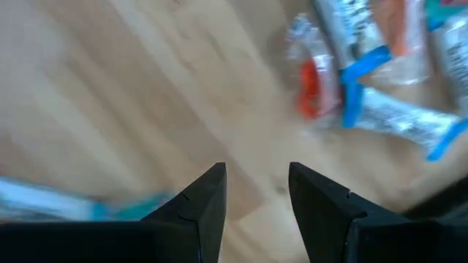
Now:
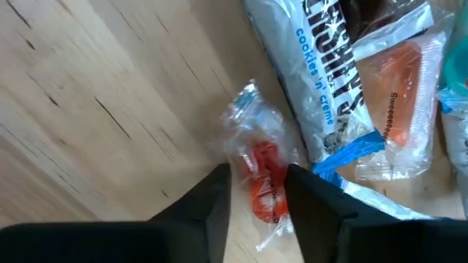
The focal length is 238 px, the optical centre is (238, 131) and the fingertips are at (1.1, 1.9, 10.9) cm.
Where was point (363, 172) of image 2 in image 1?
[379, 80]
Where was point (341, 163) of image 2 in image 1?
[361, 72]
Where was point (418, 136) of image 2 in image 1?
[415, 48]
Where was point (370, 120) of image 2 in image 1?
[379, 34]
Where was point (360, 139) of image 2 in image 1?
[373, 52]
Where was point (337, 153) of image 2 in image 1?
[358, 62]
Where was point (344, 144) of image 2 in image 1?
[362, 53]
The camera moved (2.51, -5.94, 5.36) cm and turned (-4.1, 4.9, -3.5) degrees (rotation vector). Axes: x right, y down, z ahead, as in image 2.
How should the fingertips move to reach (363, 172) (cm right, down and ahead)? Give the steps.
Same point in image 1: (379, 80)
Lens distortion: small
Corrected for the turn = (379, 80) rotated by (4.1, -4.9, 3.5) degrees = (358, 73)
Parallax in y = 73 - 172 = -99 px
Pixels from centre = 73 - 131 = -58 px
Depth = (focal length * move down - pixels from centre * move ahead) / parallax = (238 * (-5.94) - (-58) * 5.36) / (-99) = (-1413.72 - (-310.88)) / (-99) = -1102.84 / (-99) = 11.1 cm
Right of the camera = (x - centre x) * depth / focal length = (363 - 238) * 11.1 / 238 = 5.8 cm
Down from the camera = (y - centre y) * depth / focal length = (172 - 131) * 11.1 / 238 = 1.9 cm
From the fingertips = (right, down, depth) - fingertips = (5.8, 1.9, 11.1) - (1.1, 1.9, 10.9) = (4.7, 0.0, 0.2) cm
Between the fingers? maybe
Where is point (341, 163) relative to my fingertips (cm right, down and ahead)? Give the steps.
Same point in image 1: (361, 72)
Lens distortion: small
Corrected for the turn = (361, 72) rotated by (4.1, -4.9, 3.5) degrees = (342, 63)
Parallax in y = 63 - 163 = -100 px
Pixels from centre = 63 - 131 = -68 px
Depth = (focal length * move down - pixels from centre * move ahead) / parallax = (238 * (-5.94) - (-68) * 5.36) / (-100) = (-1413.72 - (-364.48)) / (-100) = -1049.24 / (-100) = 10.5 cm
Right of the camera = (x - centre x) * depth / focal length = (341 - 238) * 10.5 / 238 = 4.5 cm
Down from the camera = (y - centre y) * depth / focal length = (163 - 131) * 10.5 / 238 = 1.4 cm
From the fingertips = (right, down, depth) - fingertips = (4.5, 1.4, 10.5) - (1.1, 1.9, 10.9) = (3.4, -0.5, -0.4) cm
Between the fingers? maybe
